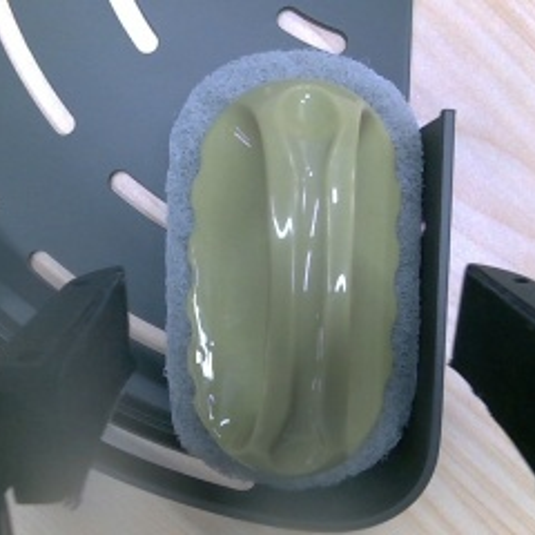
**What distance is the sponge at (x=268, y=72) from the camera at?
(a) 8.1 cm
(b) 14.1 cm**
b

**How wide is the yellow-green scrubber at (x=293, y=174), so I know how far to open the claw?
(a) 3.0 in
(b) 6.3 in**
a

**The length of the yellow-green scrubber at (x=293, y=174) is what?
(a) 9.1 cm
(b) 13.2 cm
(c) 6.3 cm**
b

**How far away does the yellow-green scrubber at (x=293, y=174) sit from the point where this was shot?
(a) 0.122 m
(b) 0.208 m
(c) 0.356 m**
a

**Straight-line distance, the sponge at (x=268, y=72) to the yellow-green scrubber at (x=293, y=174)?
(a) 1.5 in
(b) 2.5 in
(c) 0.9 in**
a

